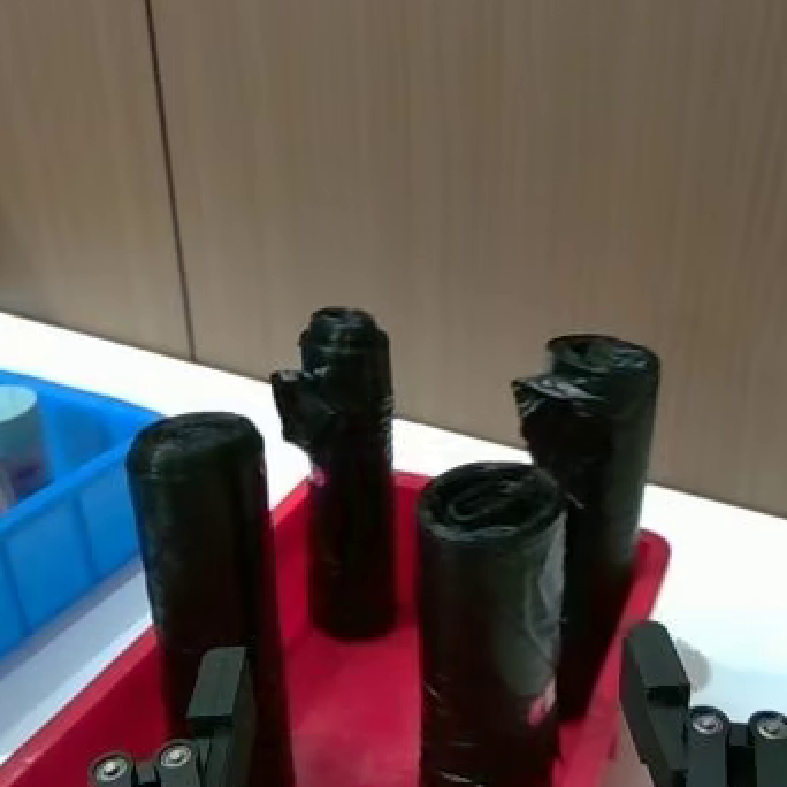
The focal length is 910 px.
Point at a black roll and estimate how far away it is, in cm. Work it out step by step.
Pixel: (488, 516)
Opposite edges: (422, 654), (558, 654)
Span in the image = 558 - 422 = 136 px
True span: about 4.1 cm
Depth = focal length * true span / span in the image = 910 * 4.1 / 136 = 27.4 cm
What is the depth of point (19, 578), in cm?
43.5
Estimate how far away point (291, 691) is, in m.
0.415
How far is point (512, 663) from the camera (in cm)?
26.9
